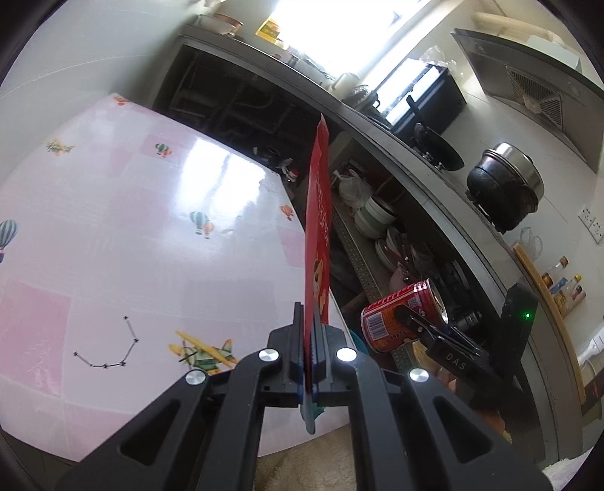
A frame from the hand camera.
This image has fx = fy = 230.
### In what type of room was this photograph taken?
A kitchen.

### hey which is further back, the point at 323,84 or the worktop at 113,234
The point at 323,84 is the farther one.

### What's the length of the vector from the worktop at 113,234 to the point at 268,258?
That's roughly 9.1 inches.

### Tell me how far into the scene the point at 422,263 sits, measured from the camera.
I'd say 34.5 inches.

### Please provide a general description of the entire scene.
A black gripper holds a thin red item, seen edge-on, in front of a table with a pale pink and white patterned covering. To the right, a red can is held by another black gripper-like device. Behind them is a counter with pots, a pan and other kitchenware, beneath a bright window and a range hood.

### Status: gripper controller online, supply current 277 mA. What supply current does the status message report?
The reported supply current is 277 mA.

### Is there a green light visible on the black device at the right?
Yes, there is.

